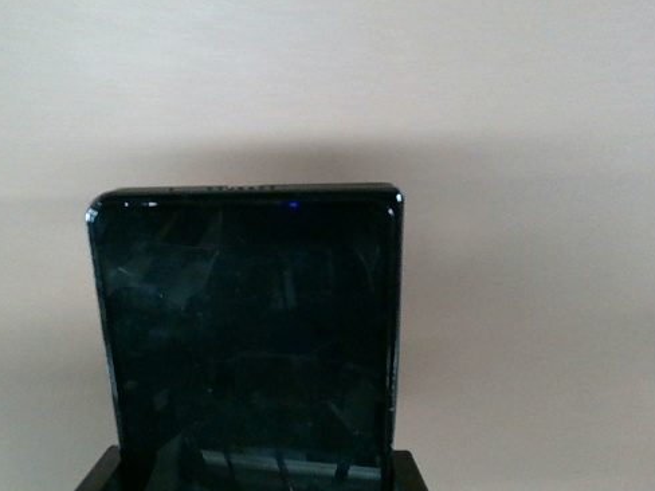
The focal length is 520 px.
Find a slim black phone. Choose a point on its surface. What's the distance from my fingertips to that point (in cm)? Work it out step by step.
Where the fingertips would meet: pixel (260, 468), depth ≈ 16.4 cm
Slim black phone: pixel (248, 299), depth ≈ 14.1 cm
Forward = object depth − fingertip depth = 14.1 − 16.4 = -2.3 cm
Right of the fingertips ≈ -0.2 cm
Down from the fingertips ≈ -5.5 cm
Distance = √(forward² + right² + down²) = √((-2.3)² + (-0.2)² + (-5.5)²) = 6.0 cm
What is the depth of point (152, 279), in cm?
13.9
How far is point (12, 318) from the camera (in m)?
0.230
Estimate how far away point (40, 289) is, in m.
0.227
